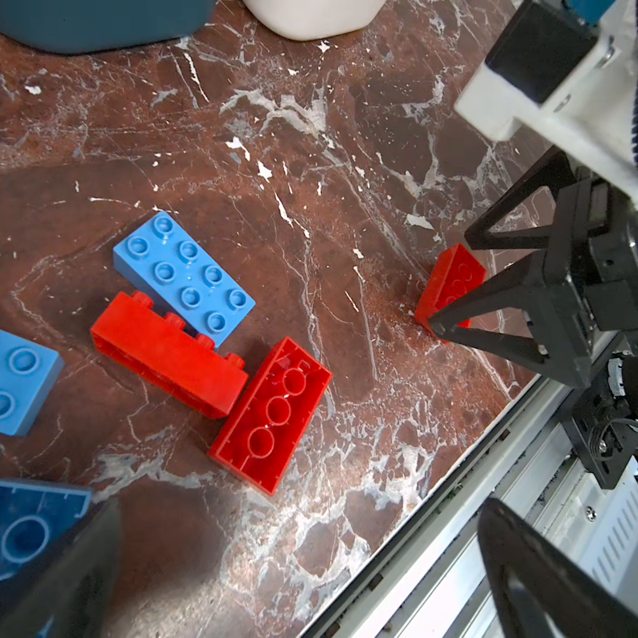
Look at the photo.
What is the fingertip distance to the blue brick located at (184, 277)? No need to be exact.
~119 mm
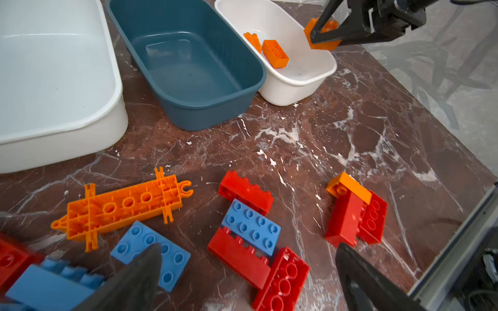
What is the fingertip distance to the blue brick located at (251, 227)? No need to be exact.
~107 mm
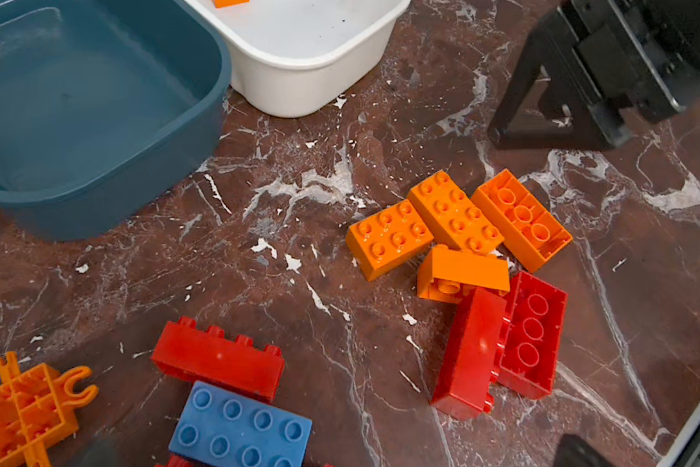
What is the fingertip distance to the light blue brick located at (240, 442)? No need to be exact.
~139 mm
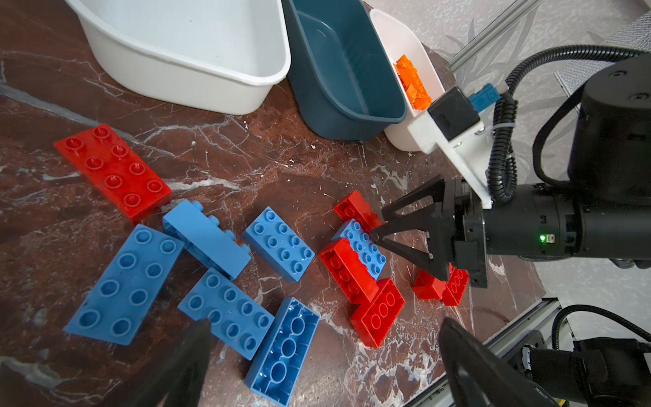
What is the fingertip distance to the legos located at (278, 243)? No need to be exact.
~117 mm
